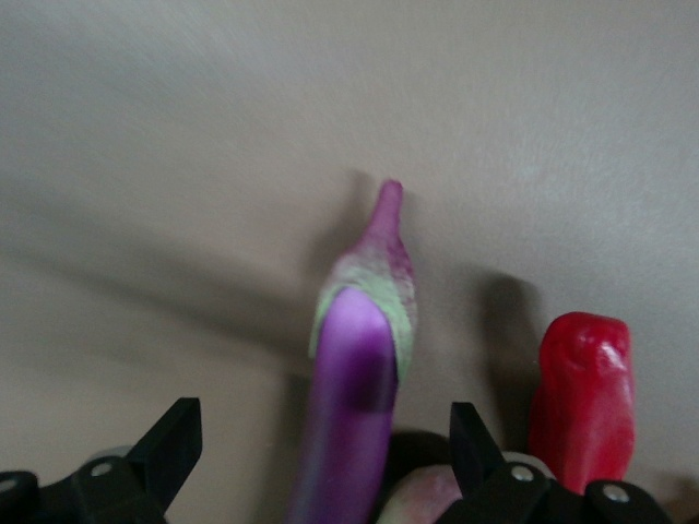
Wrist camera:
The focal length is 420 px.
In which direction, rightward or leftward from the camera, would a sideways sweep of the eggplant near [355, 359] bring it into contact with the chili near [579, 382]?
1: rightward 2: leftward
Answer: 1
After the wrist spins the camera 180 degrees about its viewing axis, where does the chili near [579, 382] appear, right or left?
1: left 2: right
Answer: 1
